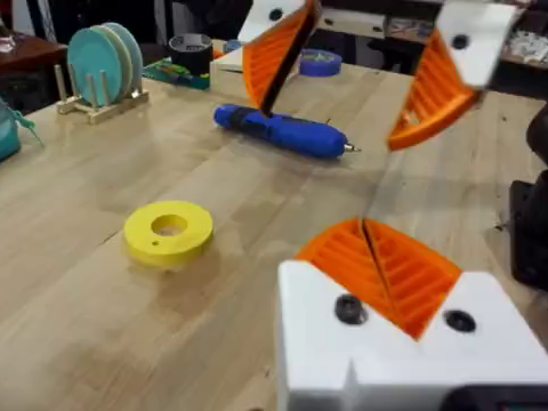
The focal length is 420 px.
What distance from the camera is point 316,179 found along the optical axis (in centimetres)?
54.3

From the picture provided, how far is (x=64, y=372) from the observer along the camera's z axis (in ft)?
0.983

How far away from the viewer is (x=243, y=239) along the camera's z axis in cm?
43.6

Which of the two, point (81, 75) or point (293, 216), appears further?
point (81, 75)

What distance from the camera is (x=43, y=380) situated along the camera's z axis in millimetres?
293

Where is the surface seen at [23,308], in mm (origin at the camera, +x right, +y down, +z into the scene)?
(-211, 87, 343)

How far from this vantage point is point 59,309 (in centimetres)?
34.4

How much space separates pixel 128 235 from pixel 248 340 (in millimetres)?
163

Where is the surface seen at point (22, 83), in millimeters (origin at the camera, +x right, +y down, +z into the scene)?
(-802, -387, 1303)

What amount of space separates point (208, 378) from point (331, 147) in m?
0.354

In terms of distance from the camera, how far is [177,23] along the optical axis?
2.042m

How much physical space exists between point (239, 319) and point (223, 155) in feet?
0.939

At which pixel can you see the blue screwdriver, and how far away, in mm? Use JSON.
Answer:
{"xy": [281, 131], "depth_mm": 584}

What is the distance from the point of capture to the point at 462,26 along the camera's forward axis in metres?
0.259

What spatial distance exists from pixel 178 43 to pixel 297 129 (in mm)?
392

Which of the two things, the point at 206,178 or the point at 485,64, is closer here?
the point at 485,64

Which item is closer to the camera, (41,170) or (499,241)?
(499,241)

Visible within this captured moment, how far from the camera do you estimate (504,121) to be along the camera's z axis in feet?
2.454
